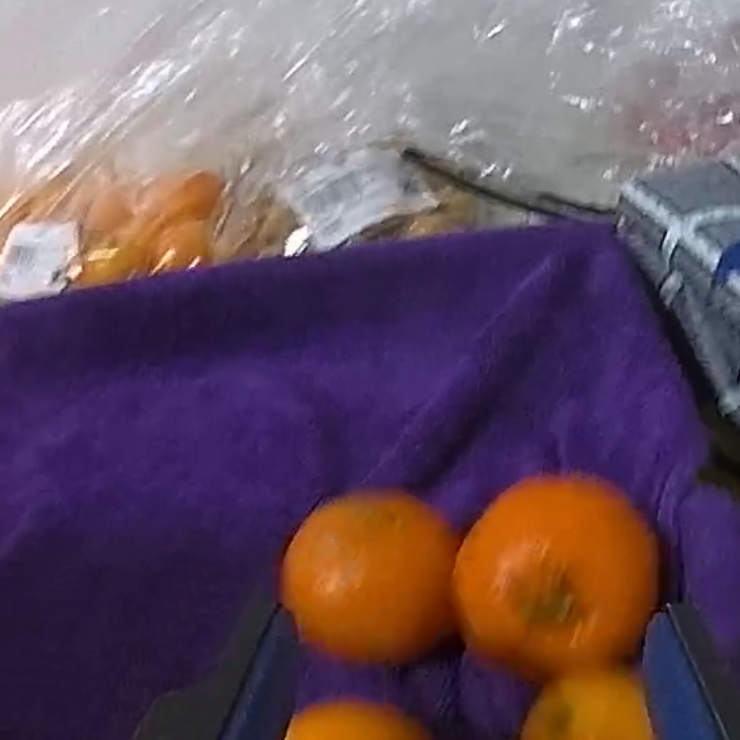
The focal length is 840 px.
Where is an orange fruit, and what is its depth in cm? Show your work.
Location: (557, 572)
Opposite edges: (454, 578), (658, 578)
Size in the image = 658 - 454 = 204 px
True size ≈ 4.1 cm
Depth = focal length · true size / size in the image = 840 · 4.1 / 204 = 16.9 cm
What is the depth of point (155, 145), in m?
0.364
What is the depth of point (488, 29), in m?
0.347
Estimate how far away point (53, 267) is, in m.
0.348
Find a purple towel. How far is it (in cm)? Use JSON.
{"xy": [90, 473], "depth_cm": 25.8}
